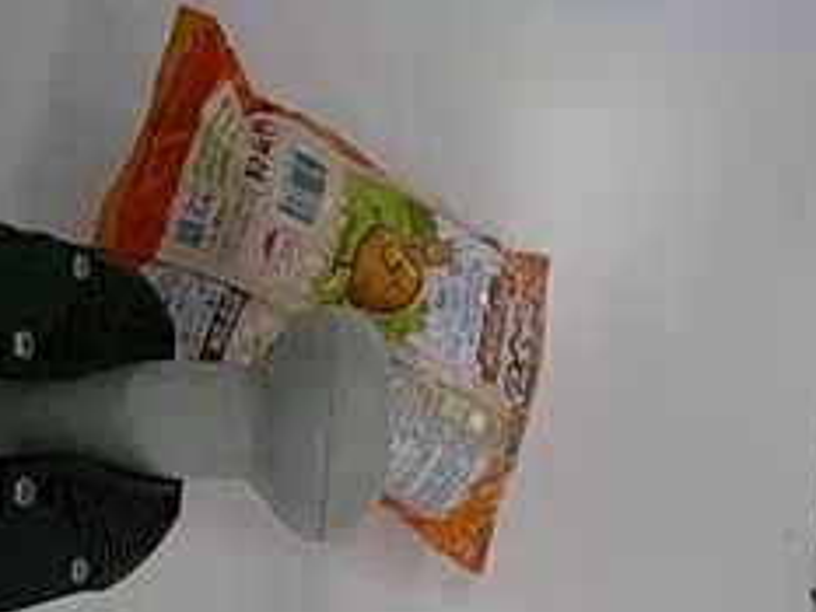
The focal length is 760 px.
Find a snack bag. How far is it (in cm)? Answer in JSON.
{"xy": [260, 218], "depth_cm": 28.4}
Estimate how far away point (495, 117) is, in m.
0.425
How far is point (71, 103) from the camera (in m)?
0.305
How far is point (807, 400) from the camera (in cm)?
55.2
